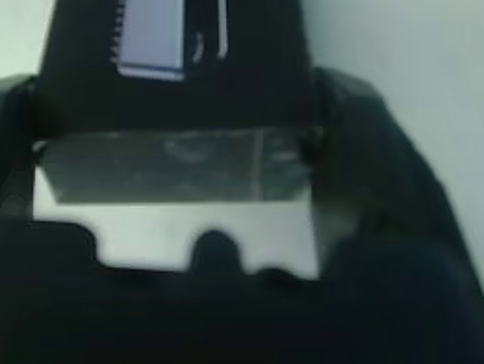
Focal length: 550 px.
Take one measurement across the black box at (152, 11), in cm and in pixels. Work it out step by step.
Physical span: about 5.3 cm
Edge pixels: (53, 17), (299, 4)
Span in pixels = sqrt((299 - 53)^2 + (17 - 4)^2) = 246 px
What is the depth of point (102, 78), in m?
0.109
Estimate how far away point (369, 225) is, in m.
0.074
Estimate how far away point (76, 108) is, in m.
0.105
